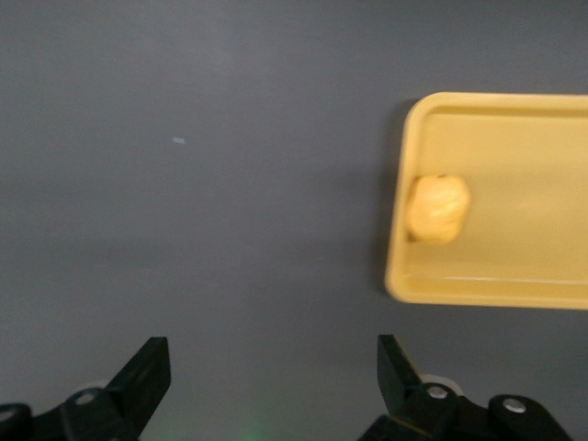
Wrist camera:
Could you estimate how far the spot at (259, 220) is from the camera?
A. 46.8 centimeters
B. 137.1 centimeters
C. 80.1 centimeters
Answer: A
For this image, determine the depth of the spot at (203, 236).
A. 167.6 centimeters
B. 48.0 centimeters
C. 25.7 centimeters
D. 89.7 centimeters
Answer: B
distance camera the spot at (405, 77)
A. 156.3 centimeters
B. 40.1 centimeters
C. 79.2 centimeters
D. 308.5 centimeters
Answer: B
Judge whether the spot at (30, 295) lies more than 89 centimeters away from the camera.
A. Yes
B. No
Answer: B
